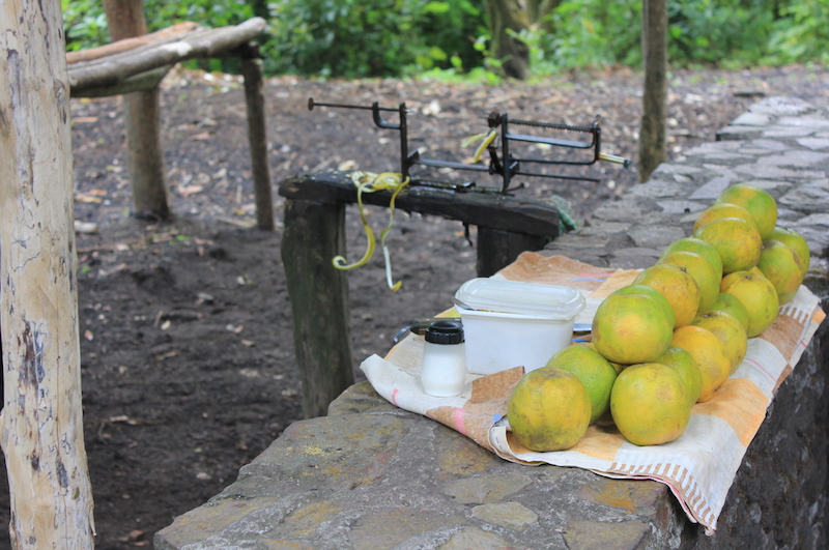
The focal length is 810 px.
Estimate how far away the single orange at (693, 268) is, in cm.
224.6
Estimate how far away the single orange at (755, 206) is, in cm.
274.6
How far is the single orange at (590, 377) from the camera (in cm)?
189.2
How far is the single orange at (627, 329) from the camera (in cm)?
187.4
